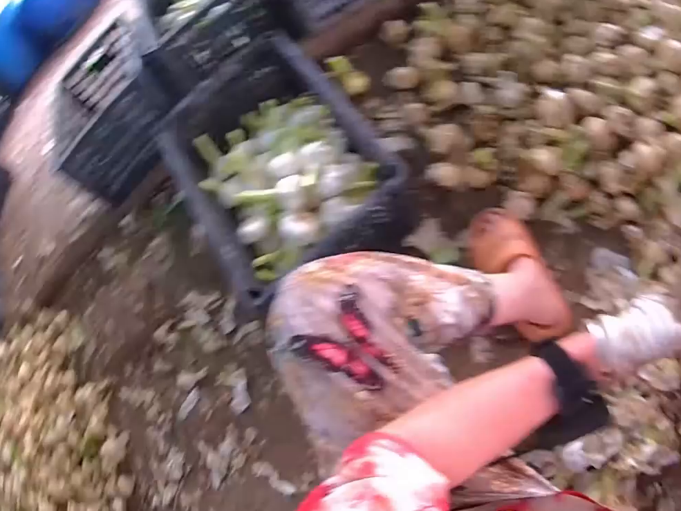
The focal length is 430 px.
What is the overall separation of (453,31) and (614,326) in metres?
0.783

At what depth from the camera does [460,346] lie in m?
0.704

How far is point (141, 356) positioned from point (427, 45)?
100.8 cm

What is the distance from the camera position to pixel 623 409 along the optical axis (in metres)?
0.503

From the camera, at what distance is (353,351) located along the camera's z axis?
1.200ft

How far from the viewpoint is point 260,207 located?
77.8cm

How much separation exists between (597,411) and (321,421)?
0.826 feet

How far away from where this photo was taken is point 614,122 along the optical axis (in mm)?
575

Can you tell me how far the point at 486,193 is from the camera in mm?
758

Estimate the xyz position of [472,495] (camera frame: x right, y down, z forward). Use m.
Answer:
(0.111, 0.227, 0.340)

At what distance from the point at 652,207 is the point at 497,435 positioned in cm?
56.9

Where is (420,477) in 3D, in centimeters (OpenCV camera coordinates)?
(4.6, 15.0, 25.8)

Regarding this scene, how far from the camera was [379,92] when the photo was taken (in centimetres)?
93.7

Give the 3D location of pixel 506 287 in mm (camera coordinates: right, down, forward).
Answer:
(218, 42, 531)

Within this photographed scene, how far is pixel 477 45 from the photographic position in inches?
32.10

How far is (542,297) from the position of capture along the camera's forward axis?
0.577 metres

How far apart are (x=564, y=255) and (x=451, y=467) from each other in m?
0.531
